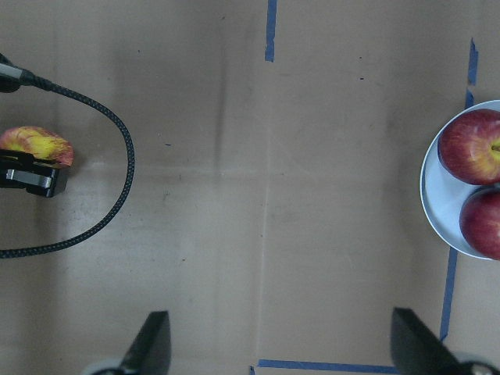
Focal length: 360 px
- Relative to the TCP, is the apple at <469, 141> off to the right?
- Yep.
- quick one: wrist camera frame, up or down for the fingers to point at the apple at <469, 141>
- Up.
- Where along the depth axis is the apple at <469, 141>, counting from the camera? Roughly is fine.
- 35 centimetres.
